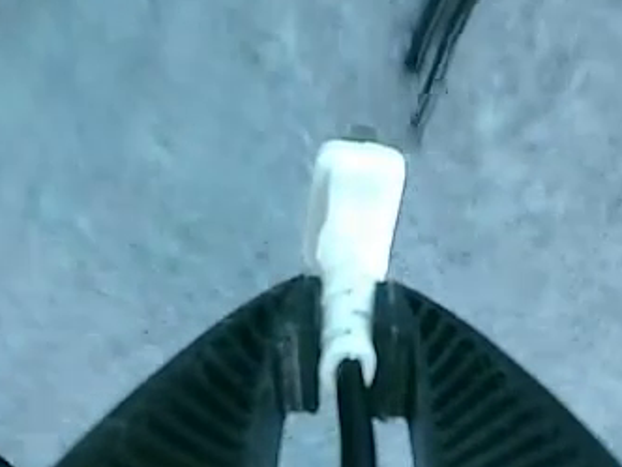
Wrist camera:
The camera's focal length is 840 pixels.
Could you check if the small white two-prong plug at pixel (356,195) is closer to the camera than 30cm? yes
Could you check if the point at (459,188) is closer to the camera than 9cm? no
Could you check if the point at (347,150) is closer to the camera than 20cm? yes
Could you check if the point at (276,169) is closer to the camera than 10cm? no
